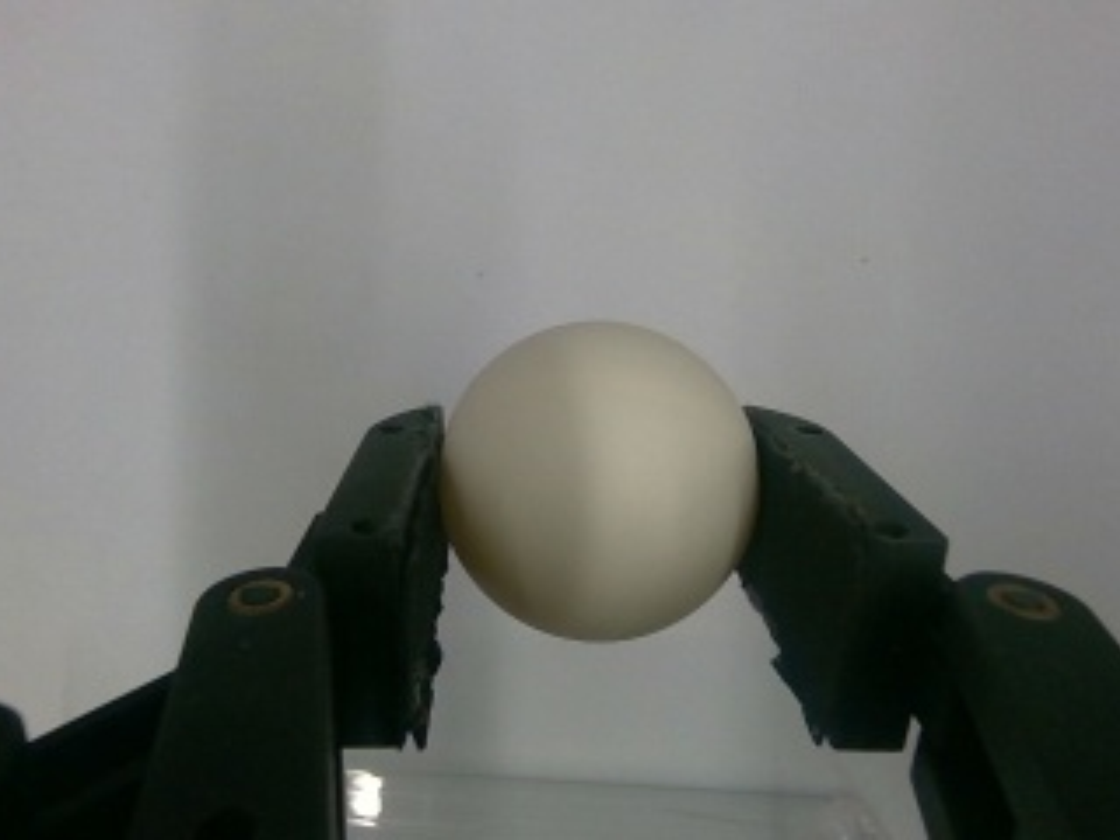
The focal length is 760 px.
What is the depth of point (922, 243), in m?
0.243
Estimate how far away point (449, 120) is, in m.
0.265
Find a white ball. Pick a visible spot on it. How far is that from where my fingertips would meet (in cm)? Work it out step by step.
Where the fingertips would meet: pixel (589, 470), depth ≈ 11.4 cm
White ball: pixel (600, 453), depth ≈ 7.5 cm
Ahead = object depth − fingertip depth = 7.5 − 11.4 = -3.9 cm
Right of the fingertips ≈ -0.2 cm
Down from the fingertips ≈ -0.4 cm
Total distance = √(ahead² + right² + down²) = √((-3.9)² + (-0.2)² + (-0.4)²) = 3.9 cm
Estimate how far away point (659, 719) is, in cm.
26.0
